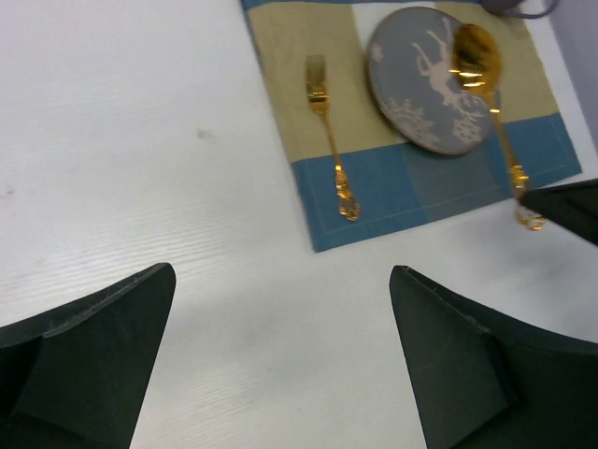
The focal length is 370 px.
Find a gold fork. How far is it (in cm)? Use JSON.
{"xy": [319, 98], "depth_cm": 44.4}
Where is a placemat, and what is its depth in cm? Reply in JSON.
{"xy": [405, 186], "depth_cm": 46.7}
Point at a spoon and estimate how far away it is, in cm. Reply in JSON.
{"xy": [476, 55], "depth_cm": 51.4}
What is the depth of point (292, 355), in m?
0.393
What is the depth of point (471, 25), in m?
0.522
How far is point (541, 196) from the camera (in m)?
0.336
